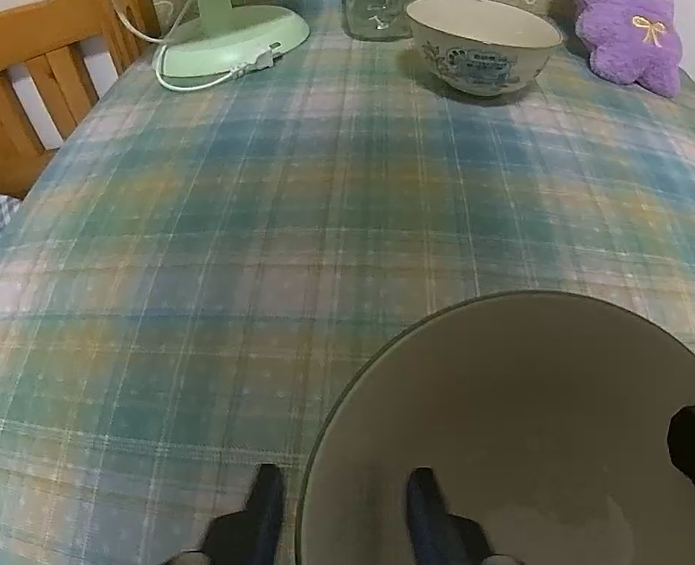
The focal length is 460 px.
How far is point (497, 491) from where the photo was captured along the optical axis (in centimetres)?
13.3

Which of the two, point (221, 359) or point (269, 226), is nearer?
point (221, 359)

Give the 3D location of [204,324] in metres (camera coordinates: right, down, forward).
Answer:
(-0.072, 0.020, 0.222)

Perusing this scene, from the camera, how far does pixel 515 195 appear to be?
0.905ft

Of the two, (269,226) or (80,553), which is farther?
(269,226)

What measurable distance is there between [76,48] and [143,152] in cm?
41.4

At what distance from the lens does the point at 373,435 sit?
4.40 inches

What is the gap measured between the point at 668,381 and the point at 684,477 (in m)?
0.031

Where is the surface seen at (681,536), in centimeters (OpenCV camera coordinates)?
(10.4, 7.2, 9.6)

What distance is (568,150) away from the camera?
31.0 centimetres

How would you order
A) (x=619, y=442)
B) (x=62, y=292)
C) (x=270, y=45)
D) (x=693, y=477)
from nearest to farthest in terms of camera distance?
(x=693, y=477) → (x=619, y=442) → (x=62, y=292) → (x=270, y=45)

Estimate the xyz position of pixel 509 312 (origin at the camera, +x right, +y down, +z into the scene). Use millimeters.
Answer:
(47, 8, 126)

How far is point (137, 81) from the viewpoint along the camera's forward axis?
414 millimetres

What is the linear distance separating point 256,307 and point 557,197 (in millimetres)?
201

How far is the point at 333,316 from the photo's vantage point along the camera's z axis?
0.222 meters

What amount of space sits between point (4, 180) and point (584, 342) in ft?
3.242

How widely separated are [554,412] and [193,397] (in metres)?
0.154

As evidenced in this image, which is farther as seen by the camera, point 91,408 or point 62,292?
point 62,292

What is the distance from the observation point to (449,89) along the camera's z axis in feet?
1.189

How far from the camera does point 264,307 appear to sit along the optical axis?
0.746ft

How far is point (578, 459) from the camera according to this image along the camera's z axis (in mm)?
128

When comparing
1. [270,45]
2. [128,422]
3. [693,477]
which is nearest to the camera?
[693,477]

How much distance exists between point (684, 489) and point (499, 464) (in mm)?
64
